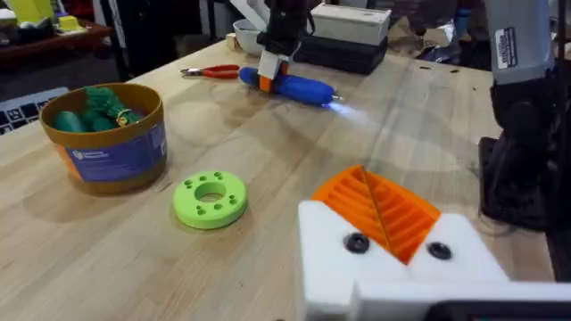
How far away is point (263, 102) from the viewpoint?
2.123ft

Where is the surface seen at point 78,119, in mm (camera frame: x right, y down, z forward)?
(-253, -55, 401)

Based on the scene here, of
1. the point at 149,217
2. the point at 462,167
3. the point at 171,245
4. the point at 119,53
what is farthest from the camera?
the point at 119,53

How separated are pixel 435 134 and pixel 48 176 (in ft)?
1.980

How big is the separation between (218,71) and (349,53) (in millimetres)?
313

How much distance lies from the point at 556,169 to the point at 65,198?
0.624 m

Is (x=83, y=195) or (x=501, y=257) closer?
(x=501, y=257)

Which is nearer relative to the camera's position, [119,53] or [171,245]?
[171,245]

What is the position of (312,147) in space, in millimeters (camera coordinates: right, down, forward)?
(48, -26, 520)

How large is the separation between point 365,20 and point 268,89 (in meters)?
0.317

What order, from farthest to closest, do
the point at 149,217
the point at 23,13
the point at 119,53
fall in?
the point at 119,53 > the point at 23,13 > the point at 149,217

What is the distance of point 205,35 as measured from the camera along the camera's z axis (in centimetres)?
222.4

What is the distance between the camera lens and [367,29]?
774 mm

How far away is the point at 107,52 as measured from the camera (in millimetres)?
3516

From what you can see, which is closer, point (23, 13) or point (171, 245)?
point (171, 245)

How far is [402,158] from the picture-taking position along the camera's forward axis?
0.505 m

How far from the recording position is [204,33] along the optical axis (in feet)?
7.988

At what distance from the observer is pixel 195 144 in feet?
1.703

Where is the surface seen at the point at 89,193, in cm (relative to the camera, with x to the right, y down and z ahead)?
(-24.8, 3.8, 41.7)

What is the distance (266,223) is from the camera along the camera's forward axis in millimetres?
384

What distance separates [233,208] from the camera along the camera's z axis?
37.5 cm

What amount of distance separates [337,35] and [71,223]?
2.275ft

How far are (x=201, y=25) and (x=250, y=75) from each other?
6.622 feet
